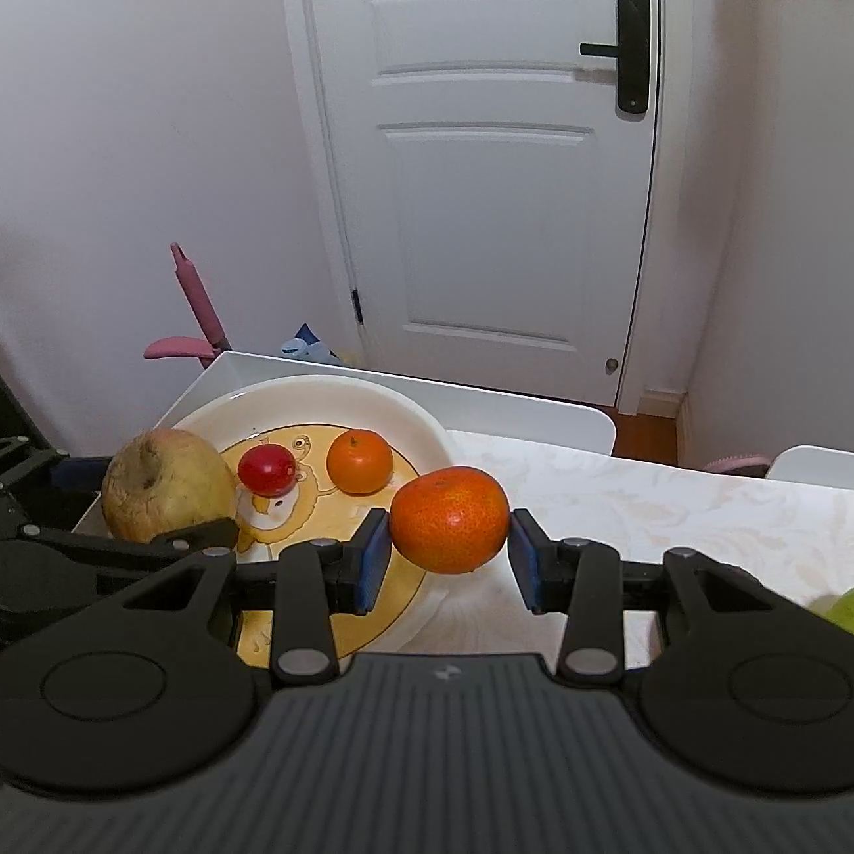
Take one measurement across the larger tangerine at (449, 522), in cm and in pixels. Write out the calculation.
Real span ≈ 3.0 cm
Opposite edges: (449, 467), (449, 574)
Span in pixels = 574 - 467 = 107 px
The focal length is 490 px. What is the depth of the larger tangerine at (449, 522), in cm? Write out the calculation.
Depth = focal length * real span / span in pixels = 490 * 3.0 / 107 = 13.7 cm
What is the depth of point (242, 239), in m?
0.95
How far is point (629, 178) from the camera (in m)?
0.93
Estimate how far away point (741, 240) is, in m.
0.83
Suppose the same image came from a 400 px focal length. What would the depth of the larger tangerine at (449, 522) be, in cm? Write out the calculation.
Depth = focal length * real span / span in pixels = 400 * 3.0 / 107 = 11.2 cm
